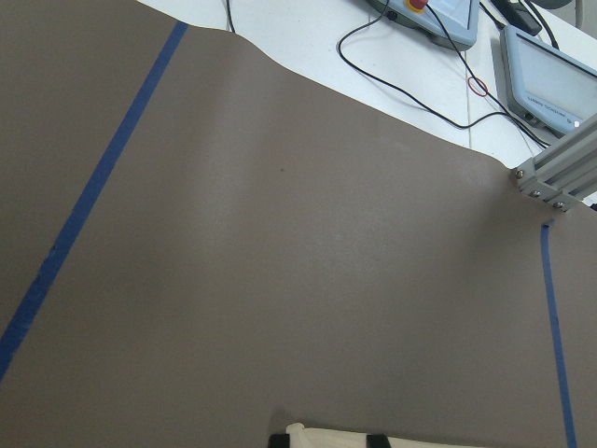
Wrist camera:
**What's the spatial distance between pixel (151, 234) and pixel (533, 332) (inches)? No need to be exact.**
13 inches

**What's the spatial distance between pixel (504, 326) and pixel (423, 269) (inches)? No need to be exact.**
3 inches

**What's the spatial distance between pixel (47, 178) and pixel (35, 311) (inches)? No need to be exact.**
3 inches

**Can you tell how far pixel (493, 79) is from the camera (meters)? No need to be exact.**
0.76 meters

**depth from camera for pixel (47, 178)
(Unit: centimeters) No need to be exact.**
28 centimeters

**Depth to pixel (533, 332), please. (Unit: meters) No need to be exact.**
0.38 meters

